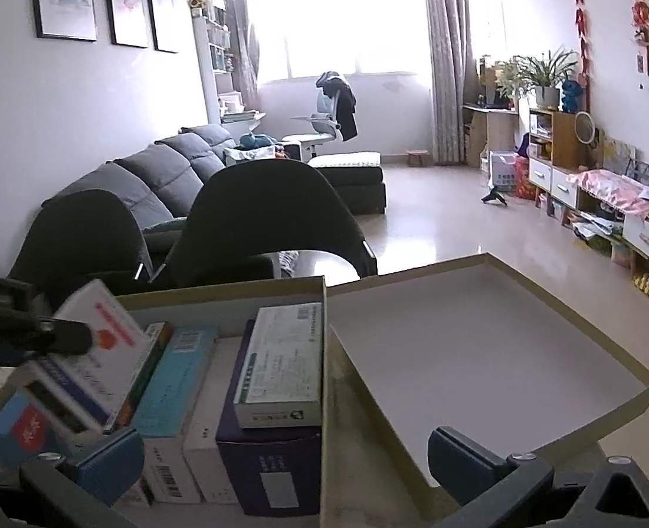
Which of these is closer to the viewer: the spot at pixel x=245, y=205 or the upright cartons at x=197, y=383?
The upright cartons at x=197, y=383, I think.
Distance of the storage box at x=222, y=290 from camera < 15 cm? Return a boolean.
False
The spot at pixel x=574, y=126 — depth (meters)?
It's roughly 2.619 m from the lens.
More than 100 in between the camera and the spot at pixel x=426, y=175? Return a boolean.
True
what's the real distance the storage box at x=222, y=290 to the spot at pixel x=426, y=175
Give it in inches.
approx 159.6 in
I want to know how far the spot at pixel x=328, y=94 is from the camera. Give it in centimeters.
405.7 cm or so.
